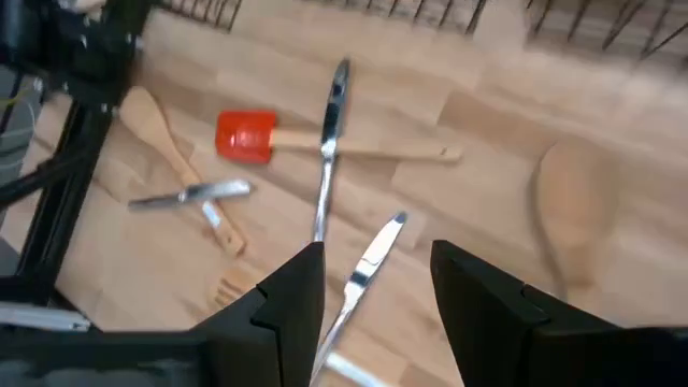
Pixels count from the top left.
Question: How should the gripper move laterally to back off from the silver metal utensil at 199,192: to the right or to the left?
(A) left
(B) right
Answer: B

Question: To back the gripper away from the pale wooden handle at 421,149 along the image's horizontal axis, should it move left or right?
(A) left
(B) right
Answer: A

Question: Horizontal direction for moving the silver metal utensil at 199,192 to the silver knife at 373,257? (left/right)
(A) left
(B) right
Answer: B

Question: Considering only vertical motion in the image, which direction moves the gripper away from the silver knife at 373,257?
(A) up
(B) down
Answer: A

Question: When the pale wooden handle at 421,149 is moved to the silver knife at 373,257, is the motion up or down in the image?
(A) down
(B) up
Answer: A

